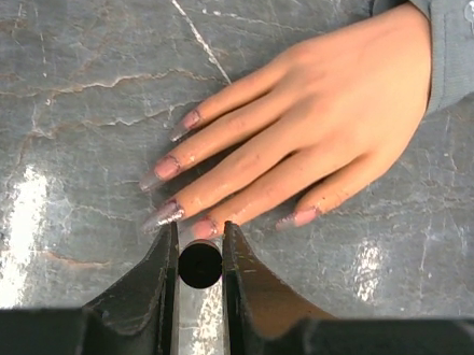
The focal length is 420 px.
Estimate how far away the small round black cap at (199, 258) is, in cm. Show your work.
Real size ≈ 1.6 cm
Edges: (199, 242), (199, 288)
Apparent size = 288 - 242 = 46 px
Depth = focal length × real size / apparent size = 420 × 1.6 / 46 = 14.6 cm
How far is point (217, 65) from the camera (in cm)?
23.6
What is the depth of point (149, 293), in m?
0.089
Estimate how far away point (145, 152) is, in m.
0.227
